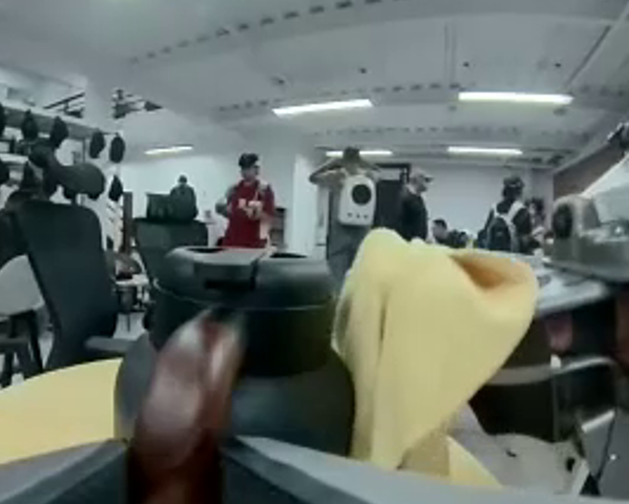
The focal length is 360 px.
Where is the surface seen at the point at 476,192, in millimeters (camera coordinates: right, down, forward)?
(2703, -959, 6190)

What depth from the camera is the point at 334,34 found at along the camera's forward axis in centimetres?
342.1

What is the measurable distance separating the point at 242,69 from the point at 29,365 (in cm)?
424.8

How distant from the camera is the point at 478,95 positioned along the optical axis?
12.882 feet

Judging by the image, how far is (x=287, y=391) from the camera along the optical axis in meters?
0.168

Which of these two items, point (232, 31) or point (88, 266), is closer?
point (88, 266)

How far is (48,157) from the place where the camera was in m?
0.845

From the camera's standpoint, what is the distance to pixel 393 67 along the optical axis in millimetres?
4181

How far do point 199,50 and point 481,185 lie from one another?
4856 millimetres

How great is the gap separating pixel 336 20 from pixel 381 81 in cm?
174.2

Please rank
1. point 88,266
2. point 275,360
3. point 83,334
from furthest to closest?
point 88,266 → point 83,334 → point 275,360

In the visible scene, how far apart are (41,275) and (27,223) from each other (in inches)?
6.32

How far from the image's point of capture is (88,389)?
37.9 centimetres

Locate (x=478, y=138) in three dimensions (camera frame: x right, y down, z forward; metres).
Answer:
(2.681, -1.765, 5.877)

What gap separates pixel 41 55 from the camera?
257.3cm

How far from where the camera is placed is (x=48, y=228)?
0.881m

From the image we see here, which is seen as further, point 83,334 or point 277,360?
point 83,334
